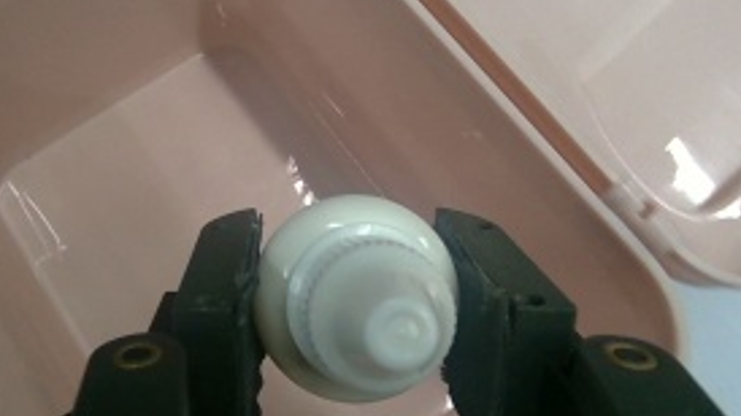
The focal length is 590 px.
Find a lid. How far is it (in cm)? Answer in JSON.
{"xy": [658, 17], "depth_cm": 20.2}
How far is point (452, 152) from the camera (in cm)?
19.0
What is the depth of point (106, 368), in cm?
6.8
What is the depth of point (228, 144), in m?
0.28
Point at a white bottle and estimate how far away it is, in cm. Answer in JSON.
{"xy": [355, 298], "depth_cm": 7.9}
